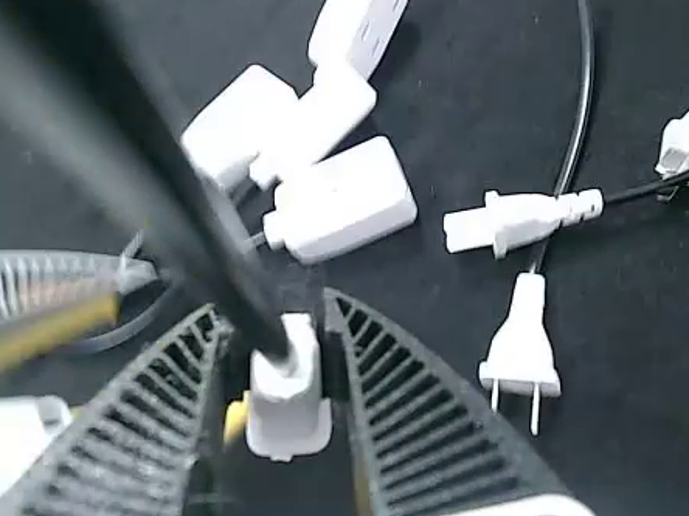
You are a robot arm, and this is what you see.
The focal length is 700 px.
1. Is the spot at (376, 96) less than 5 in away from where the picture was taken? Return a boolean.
false
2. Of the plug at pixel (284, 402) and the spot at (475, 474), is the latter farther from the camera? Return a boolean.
false
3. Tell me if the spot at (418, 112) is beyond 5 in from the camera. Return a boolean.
true
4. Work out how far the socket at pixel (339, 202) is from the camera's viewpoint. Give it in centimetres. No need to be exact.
It's 26 cm away.
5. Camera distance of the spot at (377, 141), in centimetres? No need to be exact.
Estimated at 26 cm.
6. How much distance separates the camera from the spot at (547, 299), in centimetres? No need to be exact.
That's 24 cm.
